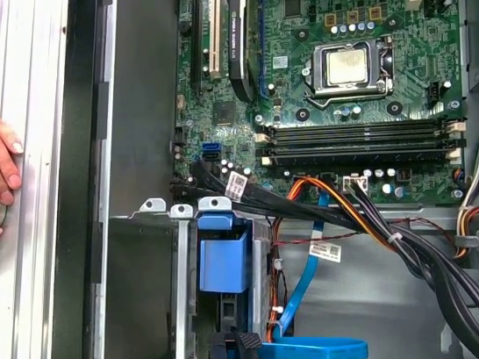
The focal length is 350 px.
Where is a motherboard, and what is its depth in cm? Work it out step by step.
Location: (339, 91)
Endpoints: (176, 102), (462, 102)
Size in pixels = 462 - 176 = 286 px
Physical size ≈ 24.8 cm
Depth = focal length · physical size / size in pixels = 350 · 24.8 / 286 = 30.3 cm
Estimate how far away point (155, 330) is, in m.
0.30
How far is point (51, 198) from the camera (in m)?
0.40
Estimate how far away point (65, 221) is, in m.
0.18
